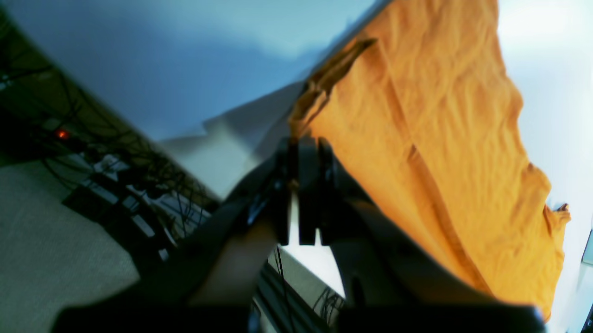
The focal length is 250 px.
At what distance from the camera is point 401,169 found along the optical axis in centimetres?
20.2

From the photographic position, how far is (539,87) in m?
0.316

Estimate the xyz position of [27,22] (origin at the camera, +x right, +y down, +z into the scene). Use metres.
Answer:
(-0.100, -0.054, 0.089)

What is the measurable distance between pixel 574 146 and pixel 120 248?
3.526 ft

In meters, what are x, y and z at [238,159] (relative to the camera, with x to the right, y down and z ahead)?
(-0.034, -0.005, 0.135)

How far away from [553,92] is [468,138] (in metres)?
0.225

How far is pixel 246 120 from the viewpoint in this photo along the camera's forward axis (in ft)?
0.443

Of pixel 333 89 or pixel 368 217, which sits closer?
pixel 368 217

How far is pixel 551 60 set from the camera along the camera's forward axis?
325mm

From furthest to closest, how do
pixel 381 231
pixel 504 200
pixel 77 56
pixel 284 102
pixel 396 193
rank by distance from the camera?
pixel 504 200 → pixel 396 193 → pixel 284 102 → pixel 77 56 → pixel 381 231

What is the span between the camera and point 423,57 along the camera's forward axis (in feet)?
0.636

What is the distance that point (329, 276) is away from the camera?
17.6 cm

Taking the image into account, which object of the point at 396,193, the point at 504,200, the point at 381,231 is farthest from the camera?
the point at 504,200

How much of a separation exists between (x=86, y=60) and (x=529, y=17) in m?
0.412

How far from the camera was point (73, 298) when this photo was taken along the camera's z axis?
0.689 metres

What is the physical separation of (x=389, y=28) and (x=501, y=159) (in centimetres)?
21.2

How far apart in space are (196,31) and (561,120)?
1.644ft

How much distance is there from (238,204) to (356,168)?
0.367 feet

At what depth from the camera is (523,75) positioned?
0.292 metres

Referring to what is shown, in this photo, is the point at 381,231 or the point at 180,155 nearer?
the point at 381,231

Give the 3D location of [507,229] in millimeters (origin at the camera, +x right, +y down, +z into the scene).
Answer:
(253, 74, 307)

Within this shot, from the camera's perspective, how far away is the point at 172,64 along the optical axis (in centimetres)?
11.5

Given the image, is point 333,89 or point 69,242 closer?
point 333,89
